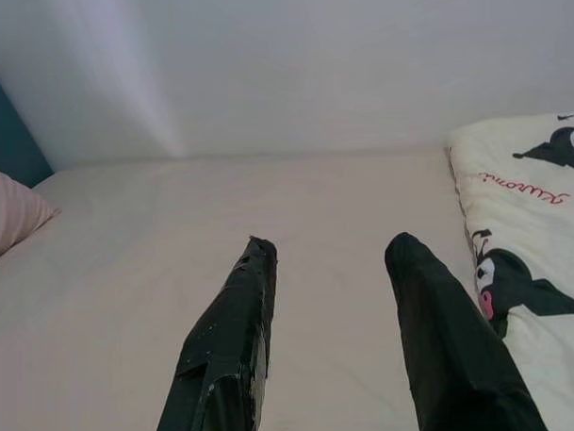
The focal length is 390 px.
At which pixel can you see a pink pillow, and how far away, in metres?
(10, 216), 0.925 metres

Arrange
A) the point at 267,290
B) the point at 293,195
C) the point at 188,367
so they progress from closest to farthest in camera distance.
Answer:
the point at 188,367 → the point at 267,290 → the point at 293,195

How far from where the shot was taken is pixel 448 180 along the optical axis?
0.831 meters

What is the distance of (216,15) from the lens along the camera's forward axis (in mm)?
888

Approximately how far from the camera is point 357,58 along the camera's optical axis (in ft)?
2.914

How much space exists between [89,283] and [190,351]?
0.828 metres

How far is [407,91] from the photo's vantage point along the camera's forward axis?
909mm

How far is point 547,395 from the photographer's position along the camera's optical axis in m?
0.399

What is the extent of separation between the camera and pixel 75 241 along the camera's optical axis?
91.5 cm

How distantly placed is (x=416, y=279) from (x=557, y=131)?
88.9cm

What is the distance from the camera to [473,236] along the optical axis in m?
0.642

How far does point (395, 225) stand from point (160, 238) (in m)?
0.494

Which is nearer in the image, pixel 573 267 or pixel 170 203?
pixel 573 267

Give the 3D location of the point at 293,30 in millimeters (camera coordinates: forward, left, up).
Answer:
(878, -15, 423)

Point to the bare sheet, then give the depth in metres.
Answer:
(336,196), 0.853 metres

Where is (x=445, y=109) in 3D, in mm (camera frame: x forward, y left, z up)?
(918, -381, 254)

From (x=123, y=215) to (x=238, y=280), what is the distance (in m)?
0.955

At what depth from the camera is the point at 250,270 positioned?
0.282 ft

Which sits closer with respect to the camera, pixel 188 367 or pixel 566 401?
pixel 188 367
